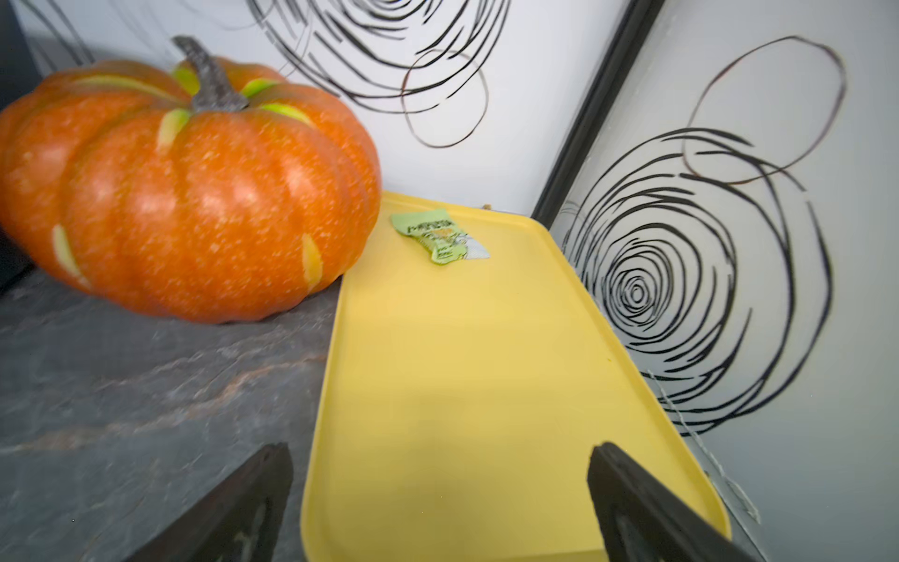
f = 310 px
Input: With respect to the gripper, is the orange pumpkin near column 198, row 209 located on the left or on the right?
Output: left
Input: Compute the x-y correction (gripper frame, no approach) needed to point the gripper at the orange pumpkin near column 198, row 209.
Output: 4.9 inches left; 1.8 inches up
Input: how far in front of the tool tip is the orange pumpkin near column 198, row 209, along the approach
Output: 3.7 inches
